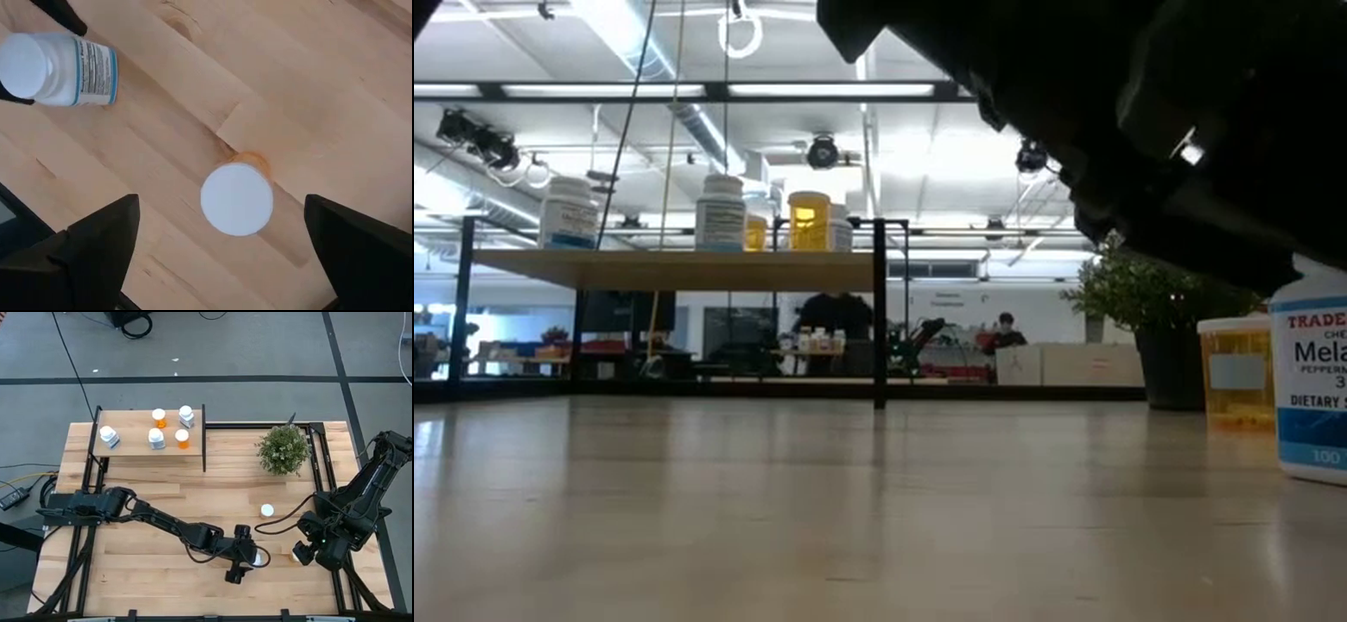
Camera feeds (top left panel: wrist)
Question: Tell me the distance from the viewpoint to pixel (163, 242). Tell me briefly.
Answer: Maybe 265 millimeters.

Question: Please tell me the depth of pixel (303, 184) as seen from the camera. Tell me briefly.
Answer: Close to 223 millimeters.

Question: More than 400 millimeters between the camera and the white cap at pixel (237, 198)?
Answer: No.

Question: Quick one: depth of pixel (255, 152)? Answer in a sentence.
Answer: Its depth is about 226 millimeters.

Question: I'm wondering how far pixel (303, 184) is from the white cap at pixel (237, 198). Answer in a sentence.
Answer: I get 80 millimeters.

